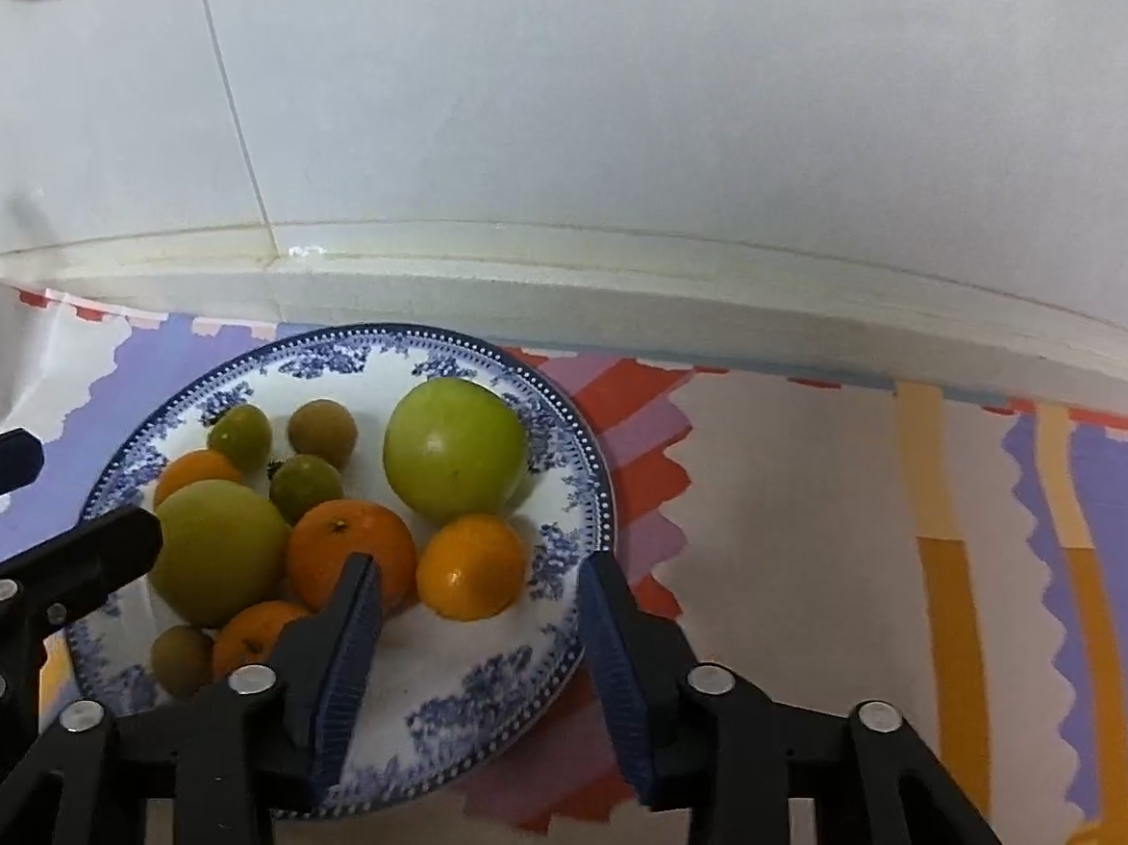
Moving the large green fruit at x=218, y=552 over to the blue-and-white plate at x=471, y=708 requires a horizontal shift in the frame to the right.
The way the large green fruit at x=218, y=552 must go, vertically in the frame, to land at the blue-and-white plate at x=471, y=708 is down.
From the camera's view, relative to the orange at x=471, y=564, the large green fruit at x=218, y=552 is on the left.
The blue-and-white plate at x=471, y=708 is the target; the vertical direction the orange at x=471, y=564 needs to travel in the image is down.
